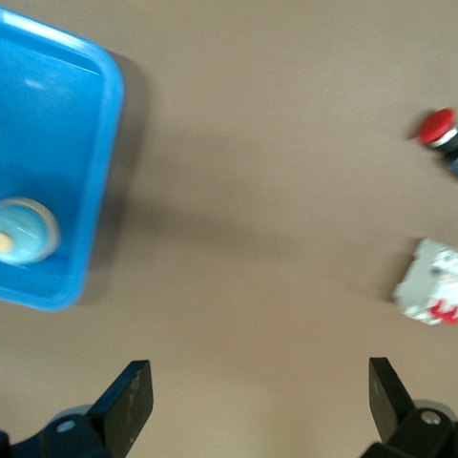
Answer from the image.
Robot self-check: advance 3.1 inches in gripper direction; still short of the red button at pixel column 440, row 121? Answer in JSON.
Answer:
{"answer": true}
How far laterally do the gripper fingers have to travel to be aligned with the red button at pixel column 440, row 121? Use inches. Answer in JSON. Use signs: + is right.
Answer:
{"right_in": 6.1}
